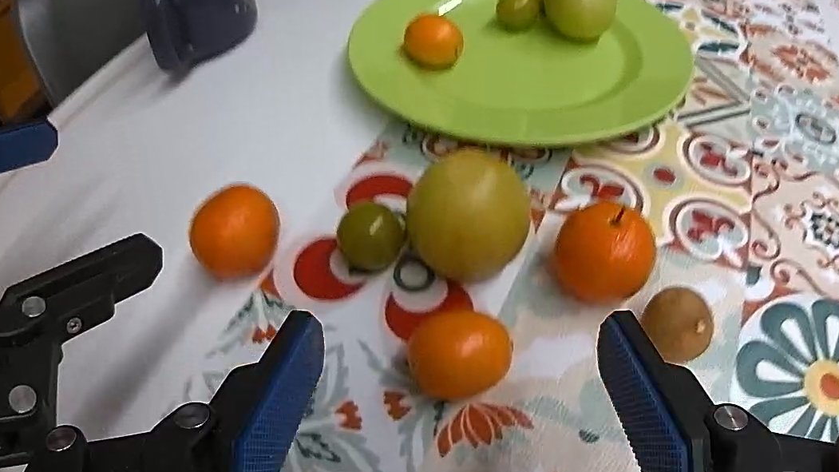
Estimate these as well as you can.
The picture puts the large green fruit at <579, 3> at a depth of 29.2 cm.
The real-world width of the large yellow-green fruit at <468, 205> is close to 4.9 cm.
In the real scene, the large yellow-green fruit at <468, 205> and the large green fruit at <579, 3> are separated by 18.2 cm, point to point.
